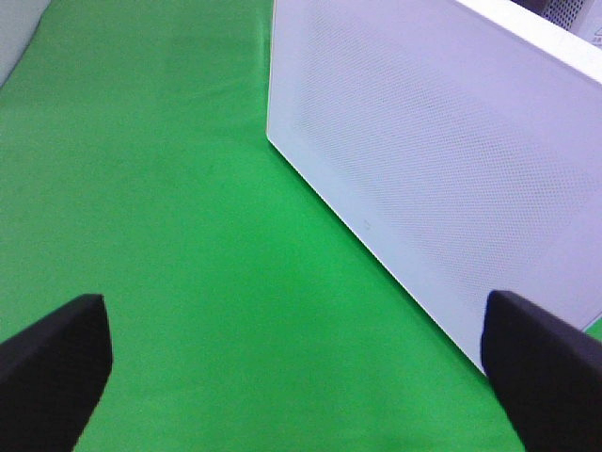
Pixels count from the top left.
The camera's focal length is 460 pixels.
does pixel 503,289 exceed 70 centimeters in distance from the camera no
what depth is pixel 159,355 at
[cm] around 36.8 centimeters
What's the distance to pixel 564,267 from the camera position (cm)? around 26.9 centimeters
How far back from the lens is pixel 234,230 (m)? around 0.451 meters
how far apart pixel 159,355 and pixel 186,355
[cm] around 2.1 centimeters
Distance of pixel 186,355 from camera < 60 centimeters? yes
